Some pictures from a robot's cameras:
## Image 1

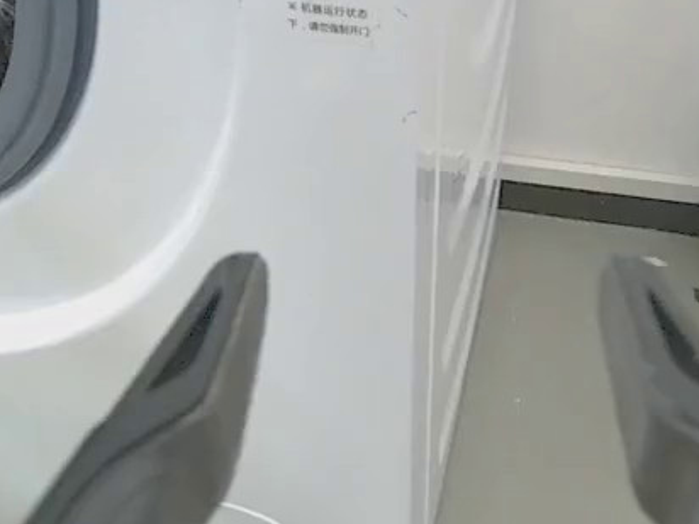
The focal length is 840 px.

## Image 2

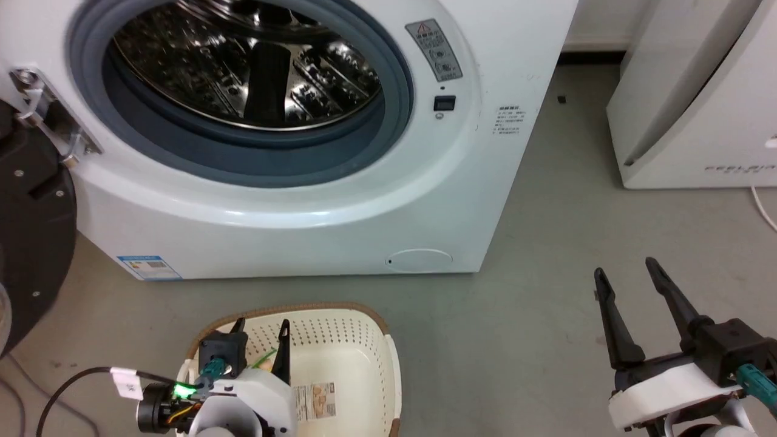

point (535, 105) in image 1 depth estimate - 0.871 meters
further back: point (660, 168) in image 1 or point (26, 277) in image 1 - Point (660, 168) in image 1
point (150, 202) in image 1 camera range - 0.396 meters
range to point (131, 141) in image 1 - 0.377 meters
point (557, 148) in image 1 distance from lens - 0.897 meters
